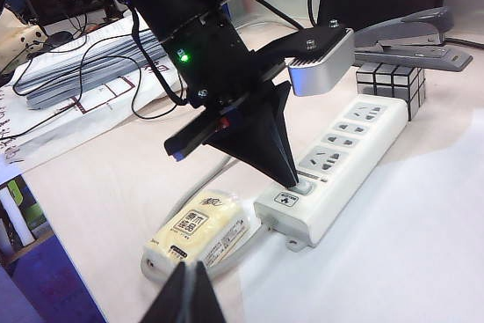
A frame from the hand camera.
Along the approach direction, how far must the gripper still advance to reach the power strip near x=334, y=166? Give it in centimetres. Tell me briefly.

The gripper's remaining advance to be level with the power strip near x=334, y=166 is 21.8 cm.

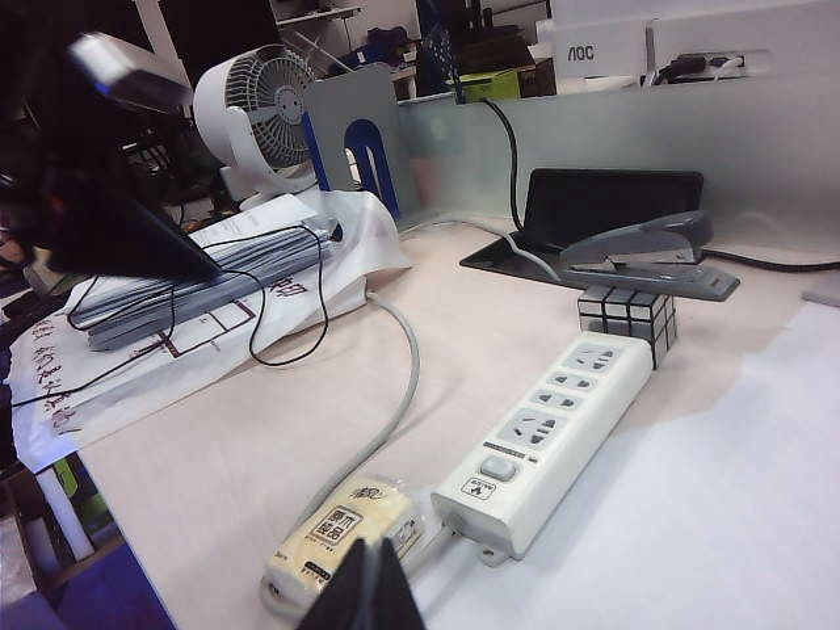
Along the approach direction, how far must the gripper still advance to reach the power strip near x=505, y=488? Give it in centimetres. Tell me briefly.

The gripper's remaining advance to be level with the power strip near x=505, y=488 is 17.4 cm.

